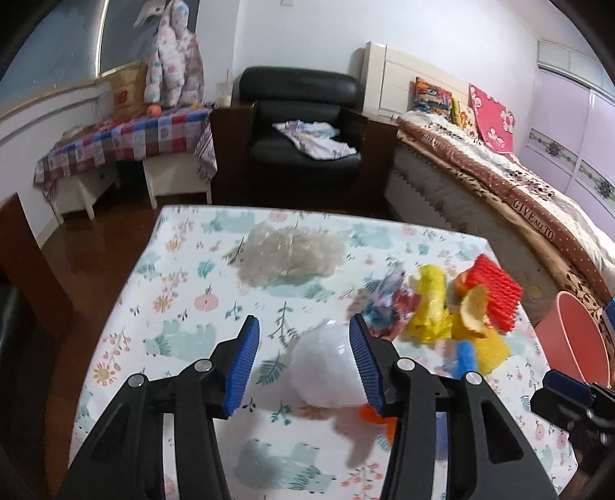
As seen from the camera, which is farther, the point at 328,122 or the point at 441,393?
the point at 328,122

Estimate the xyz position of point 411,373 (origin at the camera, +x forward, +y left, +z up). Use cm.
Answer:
(6.9, -3.6, -3.8)

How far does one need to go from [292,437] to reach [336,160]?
1.108 meters

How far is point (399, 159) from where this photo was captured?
3.592 ft

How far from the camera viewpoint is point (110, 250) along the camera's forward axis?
35.42 inches

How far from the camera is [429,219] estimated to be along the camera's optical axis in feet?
3.028

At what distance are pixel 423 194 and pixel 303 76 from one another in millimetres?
1092

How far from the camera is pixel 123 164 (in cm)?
122.8

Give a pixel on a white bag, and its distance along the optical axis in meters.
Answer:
(328,369), 0.128 meters

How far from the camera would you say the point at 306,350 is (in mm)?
138

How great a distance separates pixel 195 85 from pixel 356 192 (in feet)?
4.069

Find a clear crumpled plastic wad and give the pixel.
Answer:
(290, 251)

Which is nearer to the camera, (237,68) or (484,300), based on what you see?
(484,300)

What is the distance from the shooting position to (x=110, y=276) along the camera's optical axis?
0.795 metres

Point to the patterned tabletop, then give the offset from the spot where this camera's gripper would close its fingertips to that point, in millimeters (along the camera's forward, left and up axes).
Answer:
(184, 277), offset (92, 125, 18)

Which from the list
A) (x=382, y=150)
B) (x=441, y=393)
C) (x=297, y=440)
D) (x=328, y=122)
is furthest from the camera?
(x=328, y=122)

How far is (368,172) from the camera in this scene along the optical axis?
1153 mm

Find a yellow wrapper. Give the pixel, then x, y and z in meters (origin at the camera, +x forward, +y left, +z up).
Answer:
(430, 303), at (0.202, -0.119, -0.041)

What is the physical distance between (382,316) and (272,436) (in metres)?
0.133

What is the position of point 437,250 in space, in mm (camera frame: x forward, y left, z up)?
(304, -189, 15)

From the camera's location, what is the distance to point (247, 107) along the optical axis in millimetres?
862
